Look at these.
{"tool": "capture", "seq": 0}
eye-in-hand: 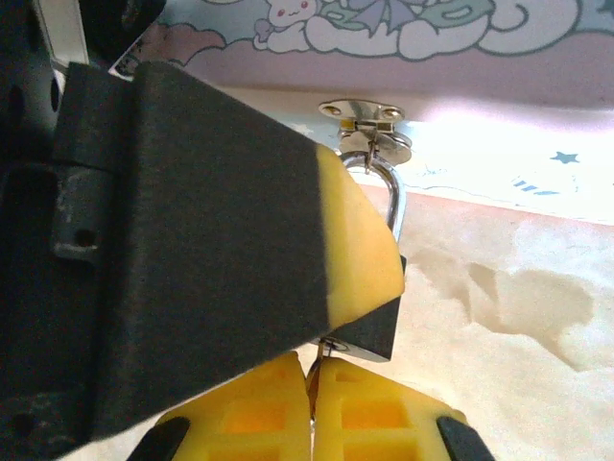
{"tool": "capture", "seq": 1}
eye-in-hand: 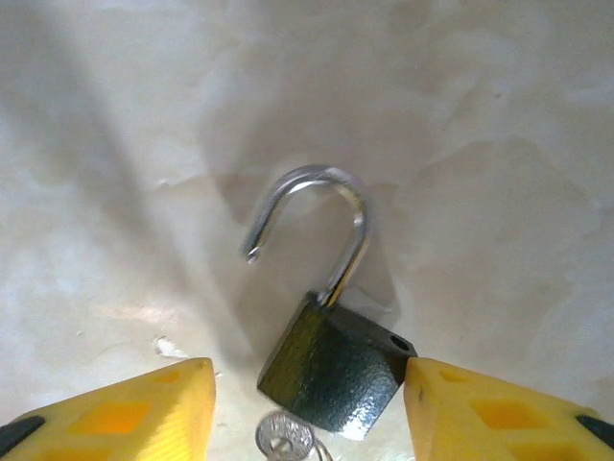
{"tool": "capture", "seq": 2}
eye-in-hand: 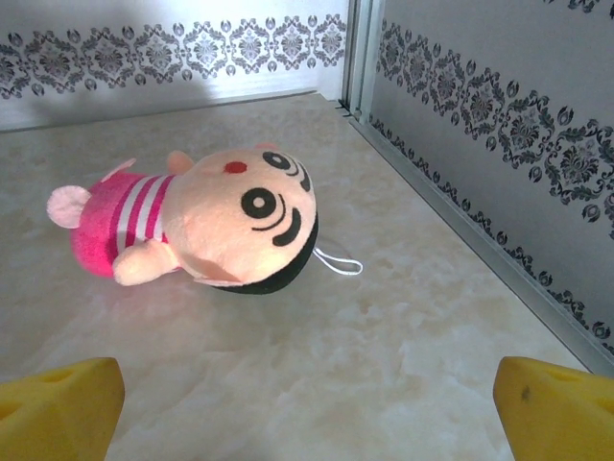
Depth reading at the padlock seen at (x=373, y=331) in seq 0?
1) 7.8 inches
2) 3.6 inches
2)

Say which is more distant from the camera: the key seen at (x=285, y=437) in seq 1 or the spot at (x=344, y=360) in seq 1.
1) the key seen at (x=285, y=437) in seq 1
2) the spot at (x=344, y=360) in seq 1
1)

